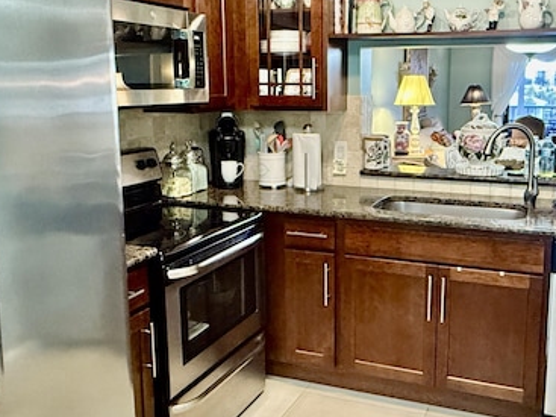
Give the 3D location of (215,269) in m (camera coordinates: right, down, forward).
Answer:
(-0.26, 0.25, 2.61)

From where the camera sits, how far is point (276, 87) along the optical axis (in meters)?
3.27

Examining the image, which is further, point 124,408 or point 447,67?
point 447,67

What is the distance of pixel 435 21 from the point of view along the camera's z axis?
10.2ft

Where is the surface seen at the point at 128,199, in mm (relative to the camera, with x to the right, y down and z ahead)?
(-689, -47, 2881)

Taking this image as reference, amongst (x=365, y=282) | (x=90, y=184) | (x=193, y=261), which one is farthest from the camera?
(x=365, y=282)

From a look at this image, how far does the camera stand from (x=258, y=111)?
360 cm

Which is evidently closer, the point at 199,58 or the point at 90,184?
the point at 90,184

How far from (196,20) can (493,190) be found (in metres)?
1.76

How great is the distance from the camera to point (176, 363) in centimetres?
240

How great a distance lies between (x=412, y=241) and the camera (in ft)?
8.97

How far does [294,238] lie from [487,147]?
1120 millimetres

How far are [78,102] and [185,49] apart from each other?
1.24m

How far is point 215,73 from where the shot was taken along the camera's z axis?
316 centimetres

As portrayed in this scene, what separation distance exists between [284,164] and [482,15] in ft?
4.39

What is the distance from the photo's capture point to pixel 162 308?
2318 mm

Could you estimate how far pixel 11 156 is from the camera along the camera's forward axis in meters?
1.45

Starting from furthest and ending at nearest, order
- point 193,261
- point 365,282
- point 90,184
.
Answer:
1. point 365,282
2. point 193,261
3. point 90,184

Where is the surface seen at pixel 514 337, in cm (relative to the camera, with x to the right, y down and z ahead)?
(105, 57, 260)

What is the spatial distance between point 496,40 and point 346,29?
31.3 inches

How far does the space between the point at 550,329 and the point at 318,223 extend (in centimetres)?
115

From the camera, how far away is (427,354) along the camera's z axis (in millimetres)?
2810

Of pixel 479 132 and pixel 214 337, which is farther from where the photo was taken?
pixel 479 132
